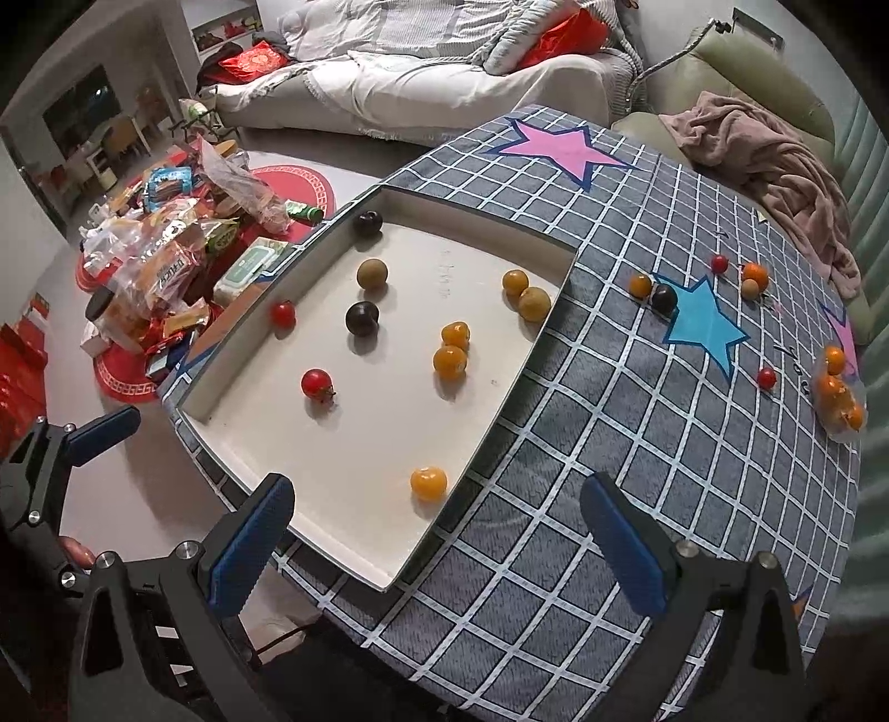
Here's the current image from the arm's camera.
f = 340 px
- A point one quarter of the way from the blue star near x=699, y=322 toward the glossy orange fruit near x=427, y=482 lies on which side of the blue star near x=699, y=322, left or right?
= left
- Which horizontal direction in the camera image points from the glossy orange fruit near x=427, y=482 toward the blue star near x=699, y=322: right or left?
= right
